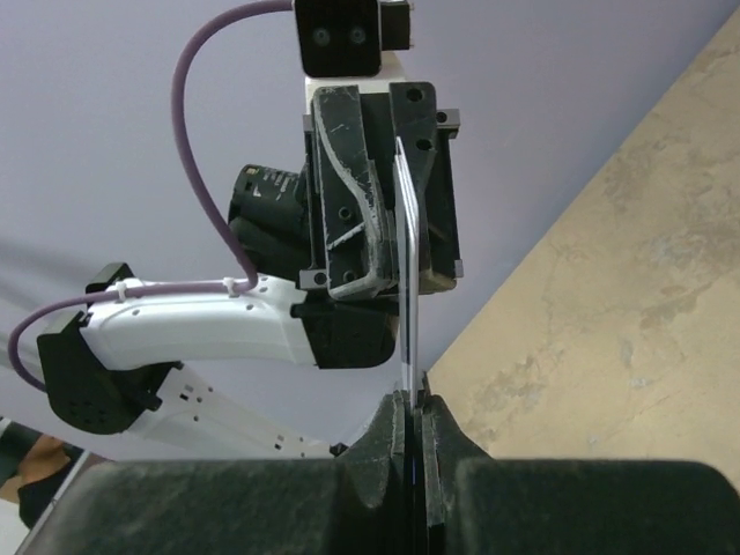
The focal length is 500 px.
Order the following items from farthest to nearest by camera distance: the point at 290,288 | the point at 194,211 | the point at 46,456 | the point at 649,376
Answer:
the point at 46,456 > the point at 194,211 > the point at 649,376 > the point at 290,288

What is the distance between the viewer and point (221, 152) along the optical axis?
2.328 feet

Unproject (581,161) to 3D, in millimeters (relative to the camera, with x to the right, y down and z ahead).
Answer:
(306, -169, 701)

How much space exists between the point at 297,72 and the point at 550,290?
0.434 meters

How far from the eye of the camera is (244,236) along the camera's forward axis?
329 mm

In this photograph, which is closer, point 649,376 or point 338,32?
point 338,32

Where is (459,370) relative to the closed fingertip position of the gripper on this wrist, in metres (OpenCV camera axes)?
(0.119, 0.098, 0.579)

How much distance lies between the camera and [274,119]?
690 mm

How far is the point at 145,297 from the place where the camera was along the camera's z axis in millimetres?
421

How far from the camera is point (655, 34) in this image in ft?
2.085

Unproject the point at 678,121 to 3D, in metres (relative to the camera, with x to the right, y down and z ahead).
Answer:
(0.381, -0.193, 0.583)

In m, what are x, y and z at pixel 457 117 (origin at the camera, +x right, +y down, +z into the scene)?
(0.046, -0.083, 0.258)

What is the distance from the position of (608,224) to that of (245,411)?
472 mm

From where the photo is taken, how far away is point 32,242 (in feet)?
2.627

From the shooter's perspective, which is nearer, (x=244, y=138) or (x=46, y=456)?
(x=244, y=138)

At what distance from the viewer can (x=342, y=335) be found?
354 mm

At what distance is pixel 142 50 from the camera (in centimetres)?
66.9

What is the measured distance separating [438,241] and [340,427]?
74.1cm

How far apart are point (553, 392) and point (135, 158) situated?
631 millimetres

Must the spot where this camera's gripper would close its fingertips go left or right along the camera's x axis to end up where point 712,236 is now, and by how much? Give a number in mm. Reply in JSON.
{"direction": "right", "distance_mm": 311}

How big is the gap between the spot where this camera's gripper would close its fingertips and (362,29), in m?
0.198

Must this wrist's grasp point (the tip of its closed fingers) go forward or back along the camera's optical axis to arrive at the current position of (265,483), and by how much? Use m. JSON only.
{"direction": "back", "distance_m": 0.111}

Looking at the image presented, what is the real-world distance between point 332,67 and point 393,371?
2.159 feet

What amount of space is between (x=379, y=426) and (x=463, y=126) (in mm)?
641

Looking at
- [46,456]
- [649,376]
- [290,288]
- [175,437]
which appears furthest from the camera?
[46,456]

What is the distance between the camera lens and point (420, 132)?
22.7 centimetres
